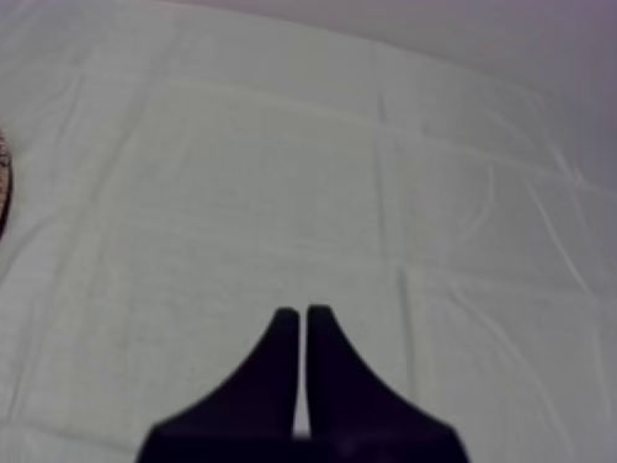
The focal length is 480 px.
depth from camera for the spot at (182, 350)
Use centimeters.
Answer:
Looks like 27.2 cm.
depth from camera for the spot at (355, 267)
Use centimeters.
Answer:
Looks like 34.5 cm.
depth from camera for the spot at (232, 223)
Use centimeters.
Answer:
Looks like 34.8 cm.
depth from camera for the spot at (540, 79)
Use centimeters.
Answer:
Looks like 62.4 cm.
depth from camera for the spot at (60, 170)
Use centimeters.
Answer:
Looks like 34.9 cm.
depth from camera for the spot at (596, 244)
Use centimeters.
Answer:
Looks like 43.0 cm.
